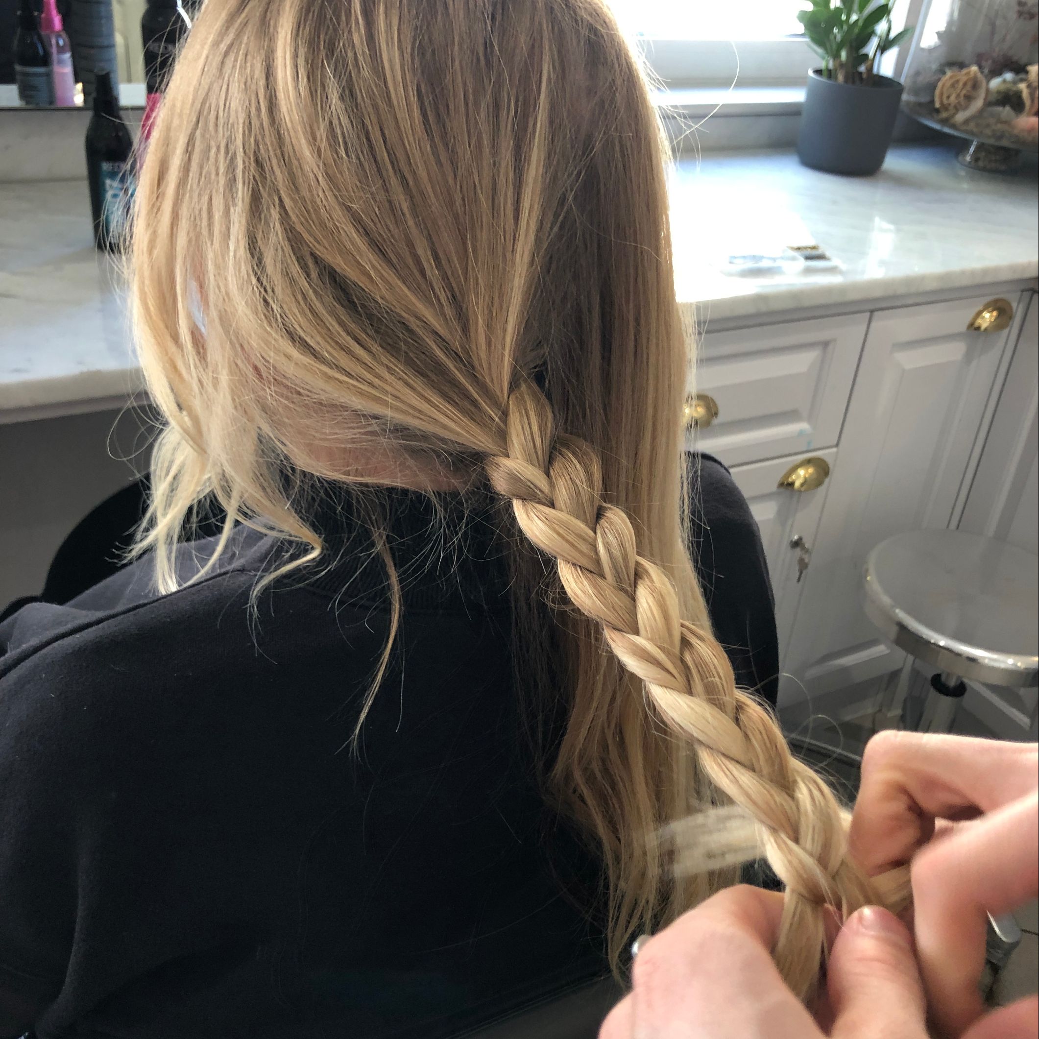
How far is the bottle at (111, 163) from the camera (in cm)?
110.8
